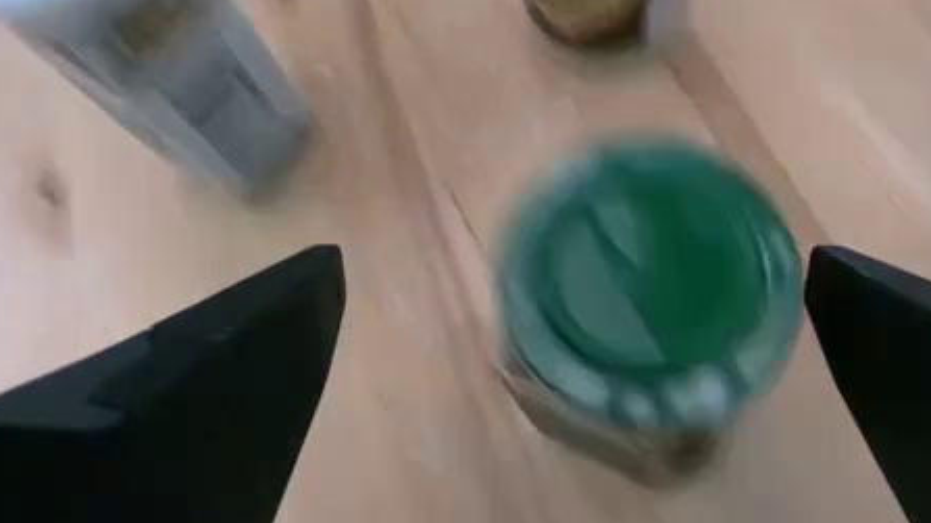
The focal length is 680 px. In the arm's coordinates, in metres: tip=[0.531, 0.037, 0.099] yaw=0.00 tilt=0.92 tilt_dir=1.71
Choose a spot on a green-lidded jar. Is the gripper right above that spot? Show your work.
Green-lidded jar: pixel (646, 284)
Going straight down, the gripper lands at: (581, 280)
Error right in the image ≈ 0.010 m
Error up in the image ≈ -0.005 m
Image right, in the arm's axes = (cos(yaw), sin(yaw)) = (cos(0.00), sin(0.00)) = (1.000, 0.000)
Image up, in the arm's axes = (-sin(yaw), cos(yaw)) = (0.000, 1.000)
Move = error right · image right + error up · image up = 0.010 · (1.000, 0.000) + (-0.005) · (0.000, 1.000) = (0.010, -0.005) m
New position = tip + move = (0.531, 0.037) + (0.010, -0.005) = (0.541, 0.032) m
Length of the move = √(0.010² + (-0.005)²) = 0.011 m
Lined up (within 0.02 m)? 0.011 < 0.02, so yes
